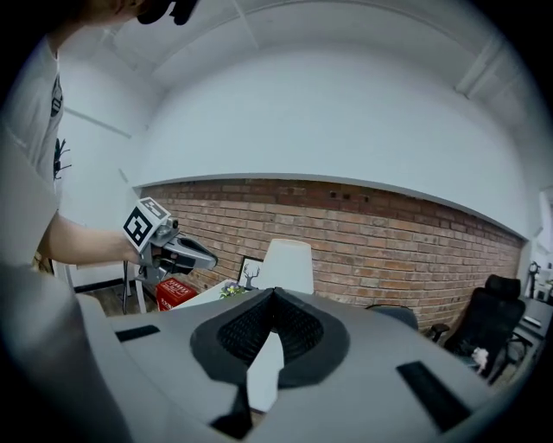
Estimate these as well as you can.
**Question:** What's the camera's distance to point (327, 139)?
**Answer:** 574 mm

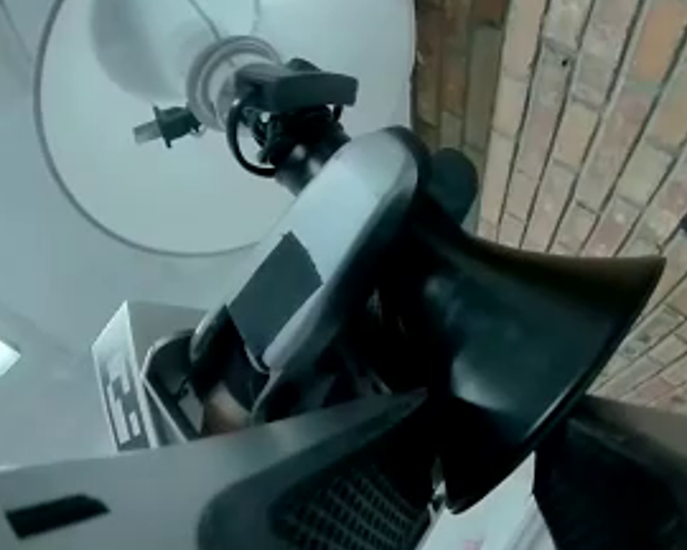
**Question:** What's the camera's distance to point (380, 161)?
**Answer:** 104 mm

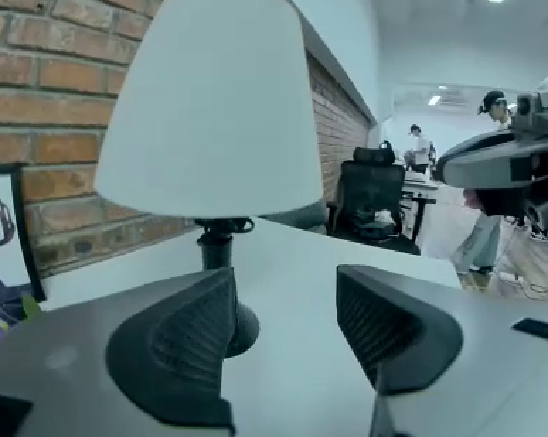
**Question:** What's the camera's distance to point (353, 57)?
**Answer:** 1072 mm

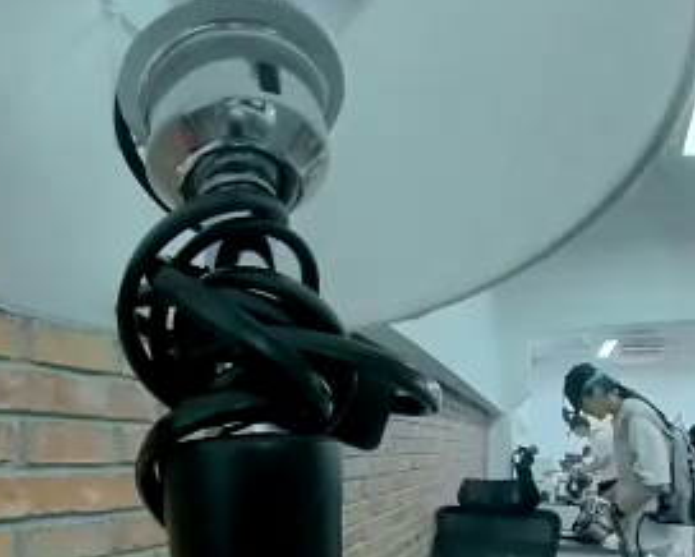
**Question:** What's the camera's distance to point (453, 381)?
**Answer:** 1626 mm

